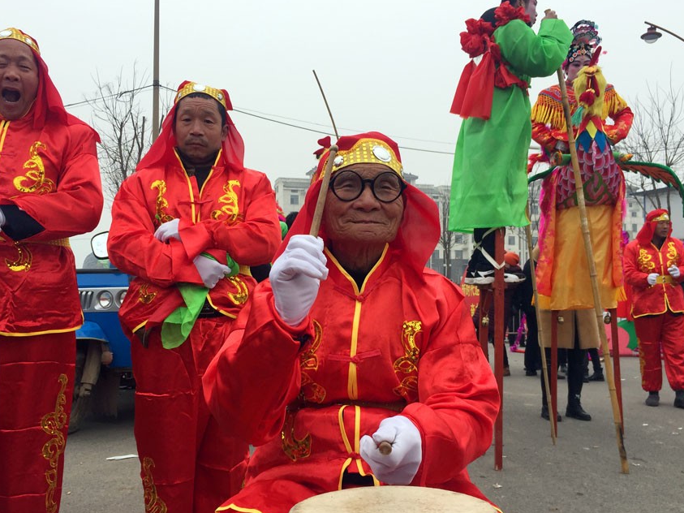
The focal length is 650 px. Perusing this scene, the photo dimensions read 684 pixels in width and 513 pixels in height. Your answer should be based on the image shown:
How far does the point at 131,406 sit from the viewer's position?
6.92 meters

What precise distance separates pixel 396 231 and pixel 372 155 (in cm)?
26

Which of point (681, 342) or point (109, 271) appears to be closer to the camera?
point (109, 271)

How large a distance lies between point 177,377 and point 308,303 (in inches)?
47.3

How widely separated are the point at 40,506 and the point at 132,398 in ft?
15.8

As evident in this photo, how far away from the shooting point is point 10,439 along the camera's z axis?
8.33ft

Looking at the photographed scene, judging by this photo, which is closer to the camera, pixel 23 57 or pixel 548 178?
pixel 23 57

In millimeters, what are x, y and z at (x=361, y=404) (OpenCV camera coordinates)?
(58, 441, 1935)

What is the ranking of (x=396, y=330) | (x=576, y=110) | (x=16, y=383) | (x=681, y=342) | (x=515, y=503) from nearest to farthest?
(x=396, y=330), (x=16, y=383), (x=515, y=503), (x=576, y=110), (x=681, y=342)

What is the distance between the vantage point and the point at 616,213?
16.8 ft

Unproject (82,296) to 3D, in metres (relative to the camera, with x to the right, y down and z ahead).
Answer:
(-2.21, 0.34, 5.48)

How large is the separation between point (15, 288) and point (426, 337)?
170 cm

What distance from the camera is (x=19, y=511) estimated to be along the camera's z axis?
251 cm

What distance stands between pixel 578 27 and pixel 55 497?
4.88m

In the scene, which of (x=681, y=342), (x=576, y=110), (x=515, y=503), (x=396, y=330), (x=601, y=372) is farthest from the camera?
(x=601, y=372)

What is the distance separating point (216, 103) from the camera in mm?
2961

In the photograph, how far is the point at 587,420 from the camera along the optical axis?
5762mm

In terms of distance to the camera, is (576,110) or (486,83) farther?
(576,110)

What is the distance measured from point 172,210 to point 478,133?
2.14m

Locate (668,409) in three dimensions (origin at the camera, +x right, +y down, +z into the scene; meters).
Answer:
(3.23, 1.52, 6.54)

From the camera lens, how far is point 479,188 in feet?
13.5

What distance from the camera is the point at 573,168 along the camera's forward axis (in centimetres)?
436

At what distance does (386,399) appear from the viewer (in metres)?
1.94
